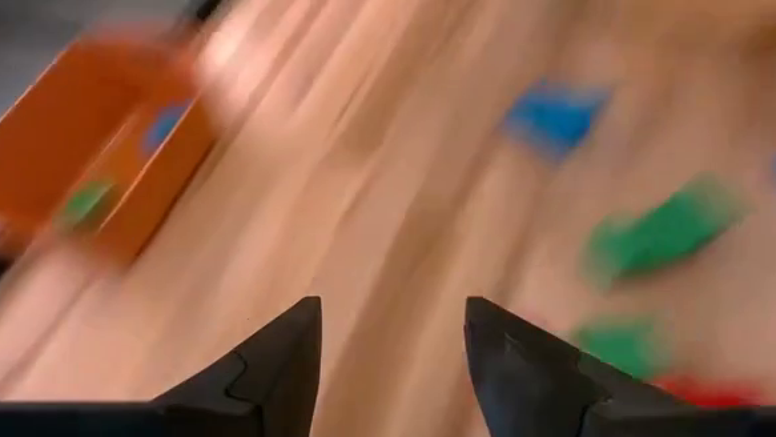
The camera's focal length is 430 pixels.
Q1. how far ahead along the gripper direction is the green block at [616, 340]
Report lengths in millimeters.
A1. Roughly 103 mm ahead of the tips.

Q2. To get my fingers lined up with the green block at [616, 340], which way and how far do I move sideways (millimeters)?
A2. Around 129 mm right.

